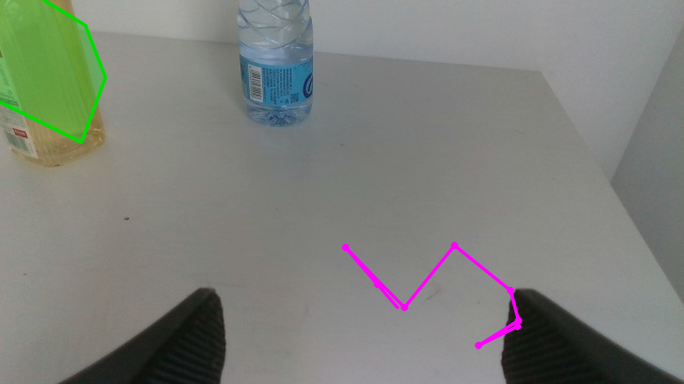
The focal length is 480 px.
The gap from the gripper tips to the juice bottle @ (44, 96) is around 0.345 m.
